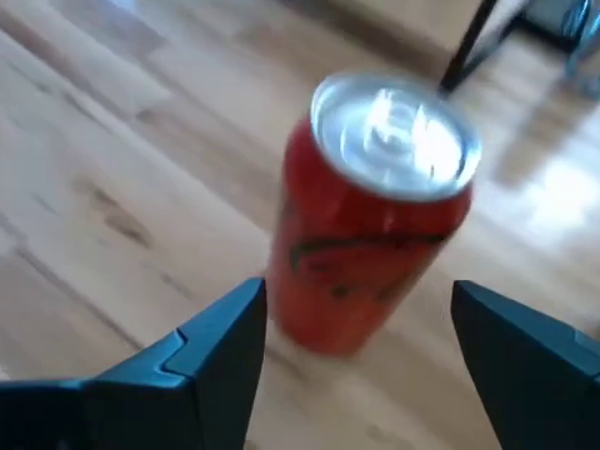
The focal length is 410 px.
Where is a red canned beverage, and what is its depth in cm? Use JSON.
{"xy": [380, 163], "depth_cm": 11.4}
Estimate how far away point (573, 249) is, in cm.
27.6
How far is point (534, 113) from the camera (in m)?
0.36
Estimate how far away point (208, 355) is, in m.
0.06
